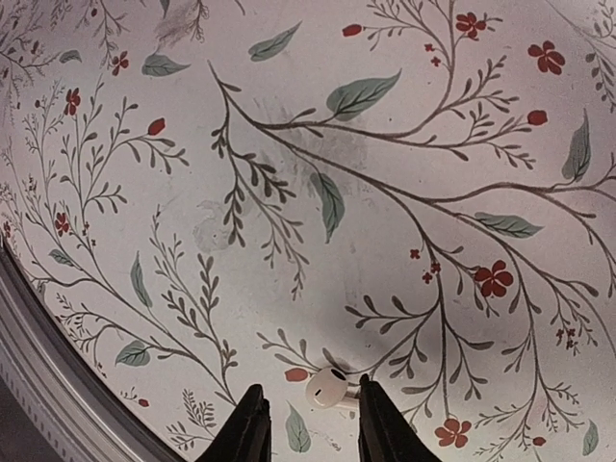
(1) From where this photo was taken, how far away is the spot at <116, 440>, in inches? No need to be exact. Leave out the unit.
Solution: 7
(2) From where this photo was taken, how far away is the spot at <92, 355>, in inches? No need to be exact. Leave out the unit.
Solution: 7
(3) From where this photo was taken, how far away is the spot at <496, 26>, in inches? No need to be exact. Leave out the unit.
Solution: 4
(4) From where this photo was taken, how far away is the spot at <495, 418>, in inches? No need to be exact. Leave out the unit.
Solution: 4
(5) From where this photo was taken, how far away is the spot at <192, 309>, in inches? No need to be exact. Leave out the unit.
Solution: 6
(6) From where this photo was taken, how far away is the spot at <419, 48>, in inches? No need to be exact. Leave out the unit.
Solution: 4
